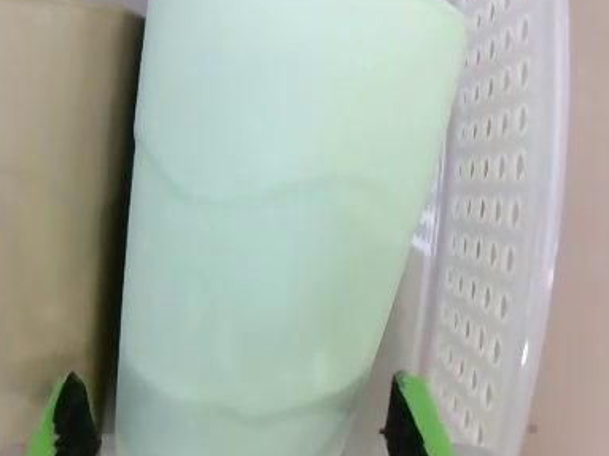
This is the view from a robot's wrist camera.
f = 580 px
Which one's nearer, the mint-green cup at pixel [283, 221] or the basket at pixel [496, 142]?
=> the mint-green cup
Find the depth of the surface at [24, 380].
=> 140 mm
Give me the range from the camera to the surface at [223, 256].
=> 125 mm
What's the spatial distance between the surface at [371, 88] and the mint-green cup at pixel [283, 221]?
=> 33 mm
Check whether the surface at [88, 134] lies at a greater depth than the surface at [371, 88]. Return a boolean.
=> true
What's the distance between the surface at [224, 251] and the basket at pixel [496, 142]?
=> 86 mm
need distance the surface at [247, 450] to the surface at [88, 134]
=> 90 mm
